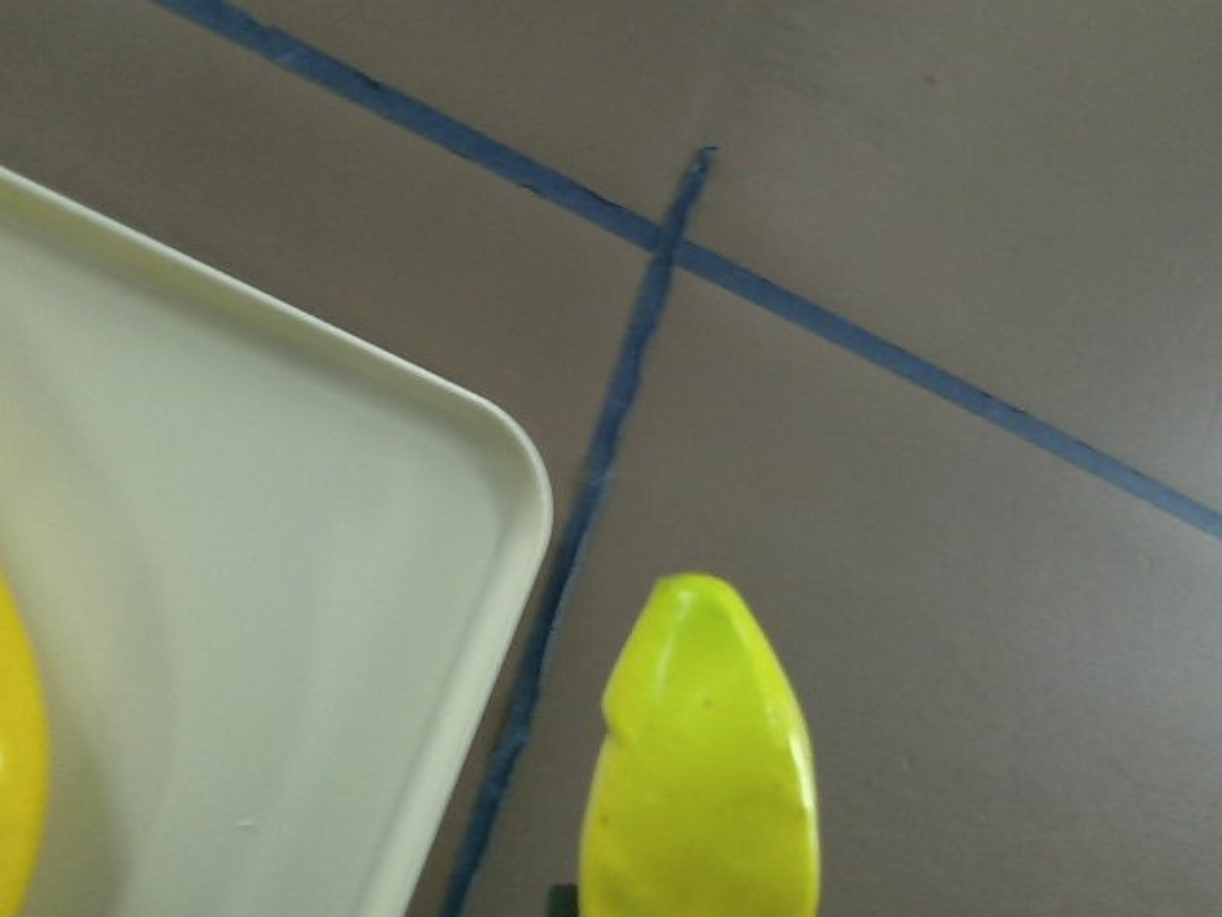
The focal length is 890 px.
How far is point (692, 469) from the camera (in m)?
0.29
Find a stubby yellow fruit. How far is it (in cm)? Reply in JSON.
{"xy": [701, 830], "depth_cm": 14.7}
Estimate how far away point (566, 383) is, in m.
0.28
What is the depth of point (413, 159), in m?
0.27
